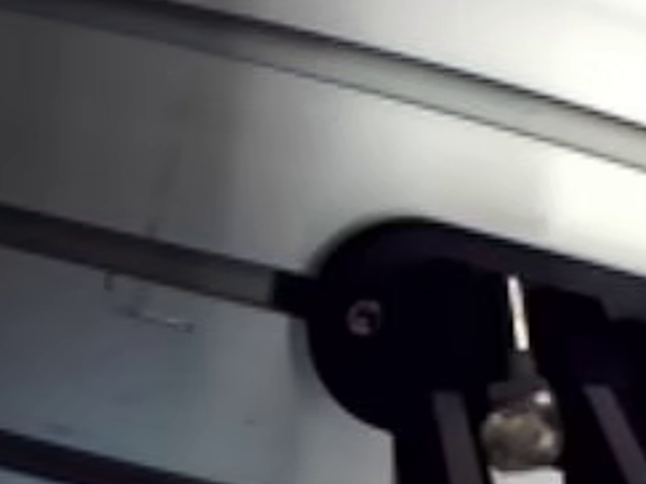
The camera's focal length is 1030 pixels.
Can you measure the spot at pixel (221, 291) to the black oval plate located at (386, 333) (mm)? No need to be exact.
39 millimetres
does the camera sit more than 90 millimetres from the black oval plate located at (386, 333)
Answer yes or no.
Yes
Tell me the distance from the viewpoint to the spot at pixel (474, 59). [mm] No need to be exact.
211 millimetres
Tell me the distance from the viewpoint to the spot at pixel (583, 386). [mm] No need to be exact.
178 millimetres
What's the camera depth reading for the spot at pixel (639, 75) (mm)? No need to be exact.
213 millimetres
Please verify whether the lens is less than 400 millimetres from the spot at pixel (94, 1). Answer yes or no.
Yes
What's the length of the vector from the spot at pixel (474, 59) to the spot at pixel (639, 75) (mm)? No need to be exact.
37 millimetres
